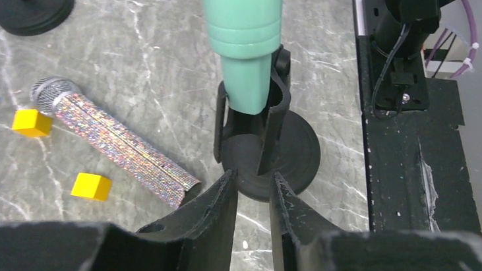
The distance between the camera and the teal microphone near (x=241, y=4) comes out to 10.4 cm.
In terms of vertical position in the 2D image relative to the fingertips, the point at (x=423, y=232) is further down.
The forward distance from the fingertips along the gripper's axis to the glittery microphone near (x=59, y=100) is 15.5 cm.
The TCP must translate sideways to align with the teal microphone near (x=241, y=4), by 0.3 cm to the left.
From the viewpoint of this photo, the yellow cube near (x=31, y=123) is 32.6 cm away.
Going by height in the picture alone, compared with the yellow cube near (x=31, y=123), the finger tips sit lower.
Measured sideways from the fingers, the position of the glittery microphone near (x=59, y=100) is 22.7 cm to the left.
